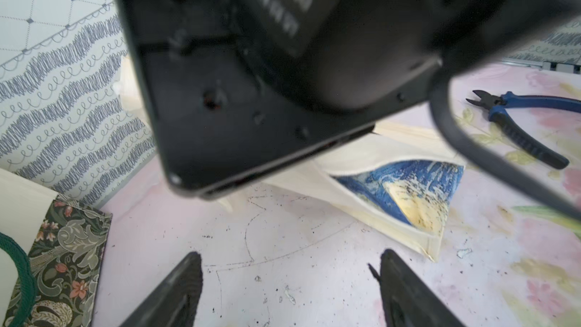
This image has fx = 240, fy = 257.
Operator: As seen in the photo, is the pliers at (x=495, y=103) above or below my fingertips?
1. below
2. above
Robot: 2
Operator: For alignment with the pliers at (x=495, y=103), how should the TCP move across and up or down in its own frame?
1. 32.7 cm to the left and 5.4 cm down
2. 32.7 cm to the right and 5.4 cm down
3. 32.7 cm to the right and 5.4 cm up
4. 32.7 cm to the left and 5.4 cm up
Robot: 2
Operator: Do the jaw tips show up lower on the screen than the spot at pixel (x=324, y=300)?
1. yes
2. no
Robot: 2
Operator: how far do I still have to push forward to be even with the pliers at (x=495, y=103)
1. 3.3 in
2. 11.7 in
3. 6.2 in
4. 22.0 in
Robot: 2
